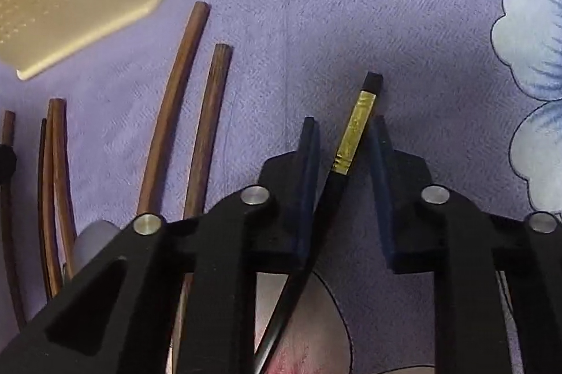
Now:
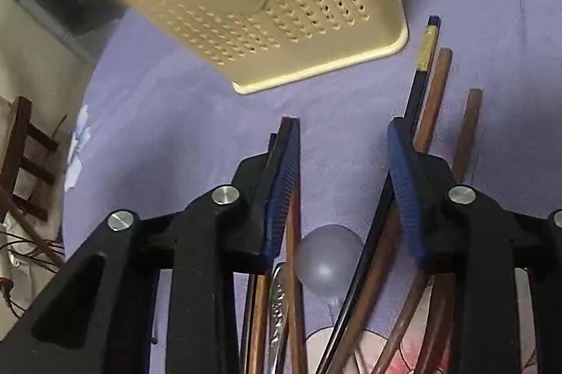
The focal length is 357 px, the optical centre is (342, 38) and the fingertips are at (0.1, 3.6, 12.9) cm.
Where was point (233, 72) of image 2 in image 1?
[9, 57]
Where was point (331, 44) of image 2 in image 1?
[82, 12]
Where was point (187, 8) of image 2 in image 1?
out of view
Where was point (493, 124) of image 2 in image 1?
[249, 87]
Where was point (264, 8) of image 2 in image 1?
out of view
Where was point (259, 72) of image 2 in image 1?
[31, 54]
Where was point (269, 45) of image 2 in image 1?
[26, 20]
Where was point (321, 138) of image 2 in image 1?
[84, 119]
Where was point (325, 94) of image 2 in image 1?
[86, 69]
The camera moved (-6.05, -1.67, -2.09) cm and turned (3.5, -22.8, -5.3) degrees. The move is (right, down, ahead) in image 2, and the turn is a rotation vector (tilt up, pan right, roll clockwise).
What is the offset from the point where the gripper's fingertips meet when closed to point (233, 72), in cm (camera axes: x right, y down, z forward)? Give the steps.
In image 1: (9, 57)
Lens distortion: too large to triangulate
Depth by eye ≈ 23.7 cm
Right of the camera ≈ -7.6 cm
Down from the camera ≈ 2.4 cm
Offset = (right, down, depth) - fingertips = (-7.6, 2.4, 23.7) - (0.1, 3.6, 12.9) = (-7.7, -1.2, 10.8) cm
Would closing now pinch that exact spot? no
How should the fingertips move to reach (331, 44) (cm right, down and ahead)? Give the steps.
In image 1: (82, 12)
Lens distortion: too large to triangulate
Depth by eye ≈ 21.5 cm
Right of the camera = (x - centre x) * depth / focal length = (331 - 342) * 21.5 / 357 = -0.7 cm
Down from the camera = (y - centre y) * depth / focal length = (44 - 38) * 21.5 / 357 = 0.4 cm
Offset = (right, down, depth) - fingertips = (-0.7, 0.4, 21.5) - (0.1, 3.6, 12.9) = (-0.8, -3.2, 8.6) cm
Would closing now pinch that exact spot? no
